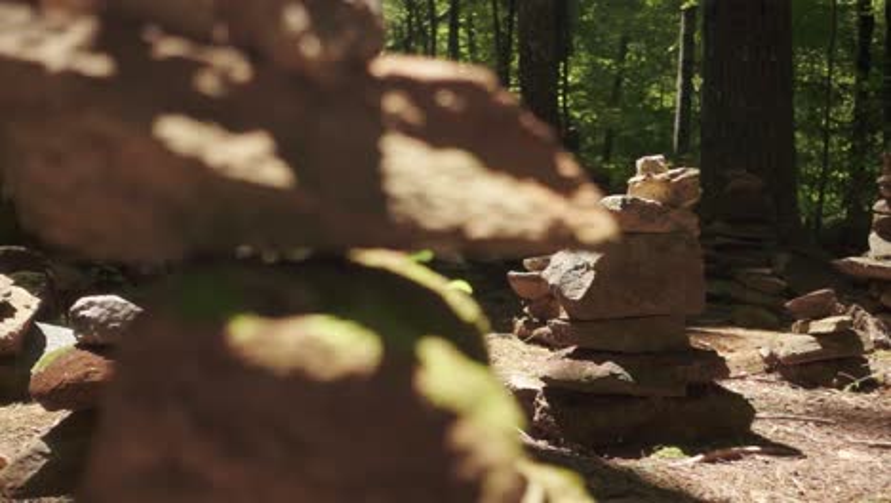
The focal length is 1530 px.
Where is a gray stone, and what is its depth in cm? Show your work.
Position in the image: (631, 279)
Opposite edges: (551, 286), (703, 271)
Apparent span = √((703 − 551)² + (286 − 271)²) = 153 px
Actual span ≈ 39.5 cm
Depth = focal length × actual span ÷ apparent span = 1530 × 39.5 ÷ 153 = 395.0 cm
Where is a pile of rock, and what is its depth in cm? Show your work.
Position in the image: (623, 328)
Opposite edges: (600, 442), (657, 157)
Apparent span = √((657 − 600)² + (442 − 157)²) = 291 px
Actual span ≈ 75.1 cm
Depth = focal length × actual span ÷ apparent span = 1530 × 75.1 ÷ 291 = 394.9 cm
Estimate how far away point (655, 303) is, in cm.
394.9
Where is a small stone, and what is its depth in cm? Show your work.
Position in the image: (617, 334)
Opposite edges: (535, 334), (686, 334)
Apparent span = 686 − 535 = 151 px
Actual span ≈ 39.1 cm
Depth = focal length × actual span ÷ apparent span = 1530 × 39.1 ÷ 151 = 396.2 cm
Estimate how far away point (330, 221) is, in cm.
201.3
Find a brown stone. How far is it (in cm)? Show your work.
Position in the image: (642, 418)
Opposite edges: (534, 420), (752, 416)
Apparent span = √((752 − 534)² + (420 − 416)²) = 218 px
Actual span ≈ 55.9 cm
Depth = focal length × actual span ÷ apparent span = 1530 × 55.9 ÷ 218 = 392.3 cm
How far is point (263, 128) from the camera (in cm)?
200.6
